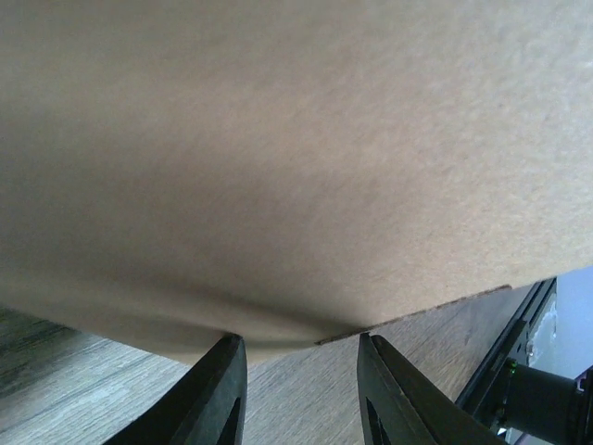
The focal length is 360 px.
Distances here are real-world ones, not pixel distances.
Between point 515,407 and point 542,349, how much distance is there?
0.241 metres

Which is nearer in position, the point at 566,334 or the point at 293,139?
the point at 293,139

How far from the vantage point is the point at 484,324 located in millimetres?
356

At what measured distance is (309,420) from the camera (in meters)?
0.176

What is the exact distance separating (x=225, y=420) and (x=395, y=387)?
3.8cm

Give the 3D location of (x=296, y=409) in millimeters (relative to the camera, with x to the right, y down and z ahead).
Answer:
(-2, 86, 169)

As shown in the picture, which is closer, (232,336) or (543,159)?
(543,159)

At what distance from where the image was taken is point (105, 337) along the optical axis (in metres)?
0.107

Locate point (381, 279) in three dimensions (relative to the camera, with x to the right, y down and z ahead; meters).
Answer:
(0.018, 0.012, 0.082)

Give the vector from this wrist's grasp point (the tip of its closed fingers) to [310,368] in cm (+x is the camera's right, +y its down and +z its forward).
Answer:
(0.4, 3.4, 7.9)

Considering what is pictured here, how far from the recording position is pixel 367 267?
8.0cm

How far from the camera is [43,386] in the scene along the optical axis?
0.317 feet

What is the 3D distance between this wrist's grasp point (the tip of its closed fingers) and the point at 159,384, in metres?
0.057

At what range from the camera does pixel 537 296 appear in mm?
507

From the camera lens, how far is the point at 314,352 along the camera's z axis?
6.93 inches

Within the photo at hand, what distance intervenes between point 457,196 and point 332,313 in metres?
0.045

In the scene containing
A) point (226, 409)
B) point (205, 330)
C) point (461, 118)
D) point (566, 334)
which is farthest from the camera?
point (566, 334)

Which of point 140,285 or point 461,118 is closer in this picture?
point 461,118

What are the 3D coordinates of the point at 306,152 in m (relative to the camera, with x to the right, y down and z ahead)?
(0.001, -0.013, 0.064)

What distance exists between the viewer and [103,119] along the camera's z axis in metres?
0.065

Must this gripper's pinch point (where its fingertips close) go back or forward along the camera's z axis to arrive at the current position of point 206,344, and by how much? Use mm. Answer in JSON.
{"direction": "forward", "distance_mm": 18}

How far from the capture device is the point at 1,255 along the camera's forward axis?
8.1cm

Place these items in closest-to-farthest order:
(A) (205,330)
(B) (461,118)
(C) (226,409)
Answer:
1. (B) (461,118)
2. (C) (226,409)
3. (A) (205,330)

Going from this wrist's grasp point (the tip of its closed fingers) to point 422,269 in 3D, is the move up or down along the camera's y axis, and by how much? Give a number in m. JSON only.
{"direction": "up", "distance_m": 0.025}

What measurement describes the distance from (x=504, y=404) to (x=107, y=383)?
1.239 feet

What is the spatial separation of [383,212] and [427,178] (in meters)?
0.010
